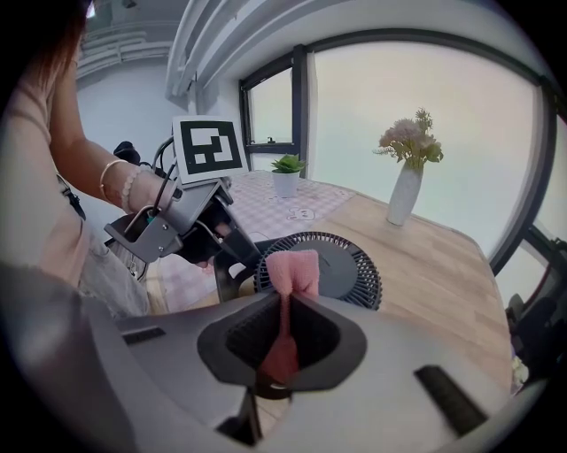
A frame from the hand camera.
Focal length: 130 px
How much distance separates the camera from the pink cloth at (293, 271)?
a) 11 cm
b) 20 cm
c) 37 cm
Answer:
a
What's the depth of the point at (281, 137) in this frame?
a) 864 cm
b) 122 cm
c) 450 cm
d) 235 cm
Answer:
b
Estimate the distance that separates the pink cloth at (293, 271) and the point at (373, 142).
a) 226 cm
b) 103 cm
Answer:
b
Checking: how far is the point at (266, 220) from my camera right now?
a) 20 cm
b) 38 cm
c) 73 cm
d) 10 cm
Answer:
b
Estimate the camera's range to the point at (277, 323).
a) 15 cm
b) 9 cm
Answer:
b
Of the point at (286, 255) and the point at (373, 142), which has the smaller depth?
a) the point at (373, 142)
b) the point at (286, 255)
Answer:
b
